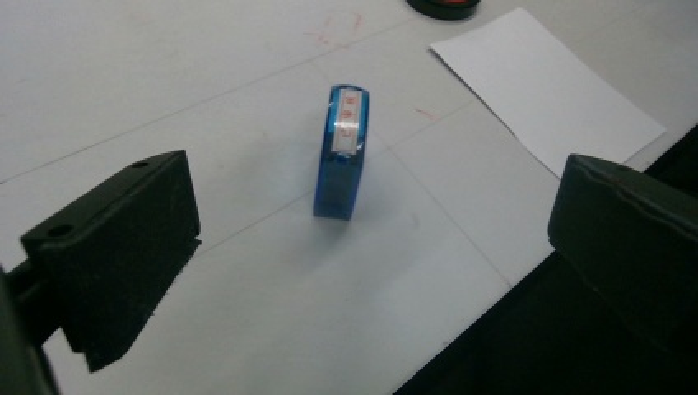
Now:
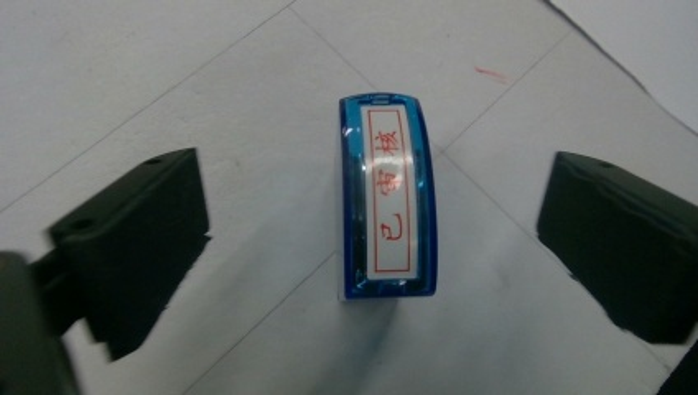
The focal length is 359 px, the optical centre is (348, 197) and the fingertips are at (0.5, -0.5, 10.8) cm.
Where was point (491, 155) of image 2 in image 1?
[418, 155]
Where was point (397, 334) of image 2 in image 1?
[346, 240]
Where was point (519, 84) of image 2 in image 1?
[441, 121]
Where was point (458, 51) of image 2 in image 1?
[407, 98]
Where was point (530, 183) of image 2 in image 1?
[440, 173]
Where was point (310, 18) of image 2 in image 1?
[322, 68]
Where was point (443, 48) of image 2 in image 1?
[398, 95]
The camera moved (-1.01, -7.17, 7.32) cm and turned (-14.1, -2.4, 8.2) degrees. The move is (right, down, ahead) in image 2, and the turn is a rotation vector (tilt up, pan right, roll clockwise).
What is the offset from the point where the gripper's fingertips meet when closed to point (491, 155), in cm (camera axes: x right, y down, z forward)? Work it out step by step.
In image 1: (418, 155)
Lens distortion: small
Corrected for the turn = (418, 155) rotated by (14.1, 2.4, -8.2) degrees = (425, 49)
Parallax in y = 49 - 155 = -106 px
Pixels from centre = 49 - 197 = -148 px
Depth = (focal length * move down - pixels from centre * move ahead) / parallax = (359 * (-7.17) - (-148) * 7.32) / (-106) = (-2574.03 - (-1083.36)) / (-106) = -1490.67 / (-106) = 14.1 cm
Right of the camera = (x - centre x) * depth / focal length = (491 - 348) * 14.1 / 359 = 5.6 cm
Down from the camera = (y - centre y) * depth / focal length = (155 - 197) * 14.1 / 359 = -1.6 cm
From the fingertips = (right, down, depth) - fingertips = (5.6, -1.6, 14.1) - (0.5, -0.5, 10.8) = (5.1, -1.1, 3.3) cm
Would the fingertips close on that exact spot? no
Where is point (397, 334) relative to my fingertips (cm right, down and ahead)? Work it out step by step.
In image 1: (346, 240)
Lens distortion: small
Corrected for the turn = (346, 240) rotated by (14.1, 2.4, -8.2) degrees = (361, 150)
Parallax in y = 150 - 334 = -184 px
Pixels from centre = 150 - 197 = -47 px
Depth = (focal length * move down - pixels from centre * move ahead) / parallax = (359 * (-7.17) - (-47) * 7.32) / (-184) = (-2574.03 - (-344.04)) / (-184) = -2229.99 / (-184) = 12.1 cm
Right of the camera = (x - centre x) * depth / focal length = (397 - 348) * 12.1 / 359 = 1.7 cm
Down from the camera = (y - centre y) * depth / focal length = (334 - 197) * 12.1 / 359 = 4.6 cm
From the fingertips = (right, down, depth) - fingertips = (1.7, 4.6, 12.1) - (0.5, -0.5, 10.8) = (1.2, 5.1, 1.3) cm
Would the fingertips close on that exact spot? no
